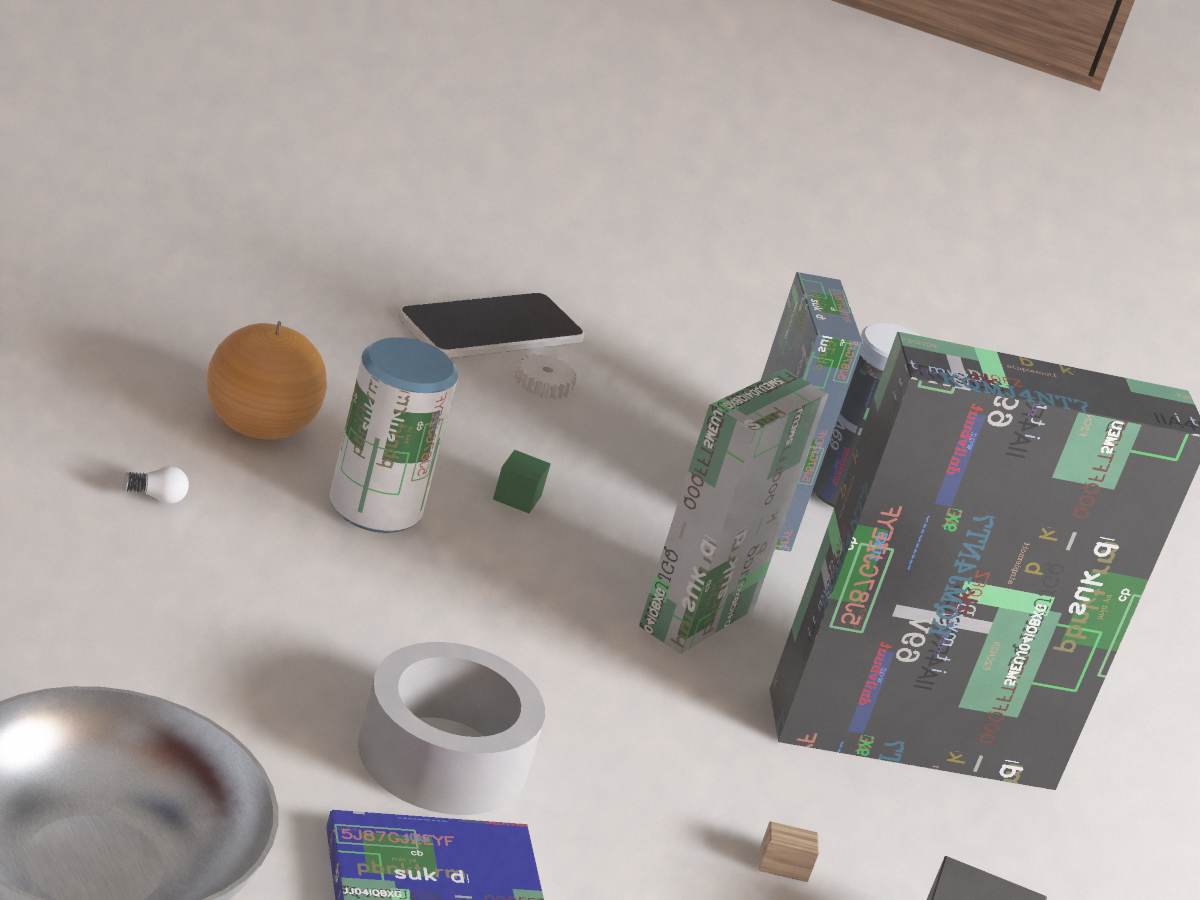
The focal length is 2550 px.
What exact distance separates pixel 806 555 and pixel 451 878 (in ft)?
1.65

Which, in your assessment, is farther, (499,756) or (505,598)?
(505,598)

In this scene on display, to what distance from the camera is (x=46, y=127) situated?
213.1 centimetres

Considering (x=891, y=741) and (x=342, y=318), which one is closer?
(x=891, y=741)

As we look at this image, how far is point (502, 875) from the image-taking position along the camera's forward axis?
146.2 cm

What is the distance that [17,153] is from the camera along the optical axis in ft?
6.82

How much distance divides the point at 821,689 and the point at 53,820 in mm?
499

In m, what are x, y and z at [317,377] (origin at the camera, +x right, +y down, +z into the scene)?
(-0.198, -0.051, 1.785)

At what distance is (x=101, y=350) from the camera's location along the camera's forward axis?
6.093 feet

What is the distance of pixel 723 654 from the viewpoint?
5.671ft

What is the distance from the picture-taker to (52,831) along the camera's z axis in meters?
1.41

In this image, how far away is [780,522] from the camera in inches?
68.47

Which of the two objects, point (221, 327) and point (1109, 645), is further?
point (221, 327)

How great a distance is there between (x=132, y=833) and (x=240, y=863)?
0.241 feet

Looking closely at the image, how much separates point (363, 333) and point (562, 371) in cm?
15.7

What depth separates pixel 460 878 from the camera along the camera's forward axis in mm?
1451

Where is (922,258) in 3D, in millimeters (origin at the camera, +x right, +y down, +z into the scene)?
(297, -176, 2346)
